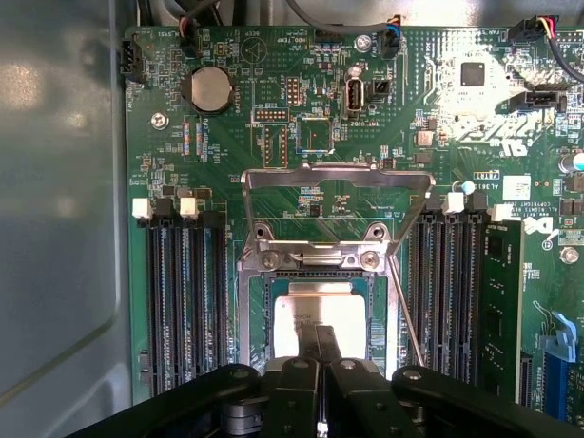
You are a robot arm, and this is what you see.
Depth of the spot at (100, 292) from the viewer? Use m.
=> 0.158
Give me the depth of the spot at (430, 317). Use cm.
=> 17.9
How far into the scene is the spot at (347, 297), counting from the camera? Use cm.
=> 17.4
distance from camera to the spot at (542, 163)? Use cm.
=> 17.9
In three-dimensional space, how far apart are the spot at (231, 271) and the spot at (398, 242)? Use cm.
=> 8.1
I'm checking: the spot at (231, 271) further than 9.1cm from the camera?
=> yes
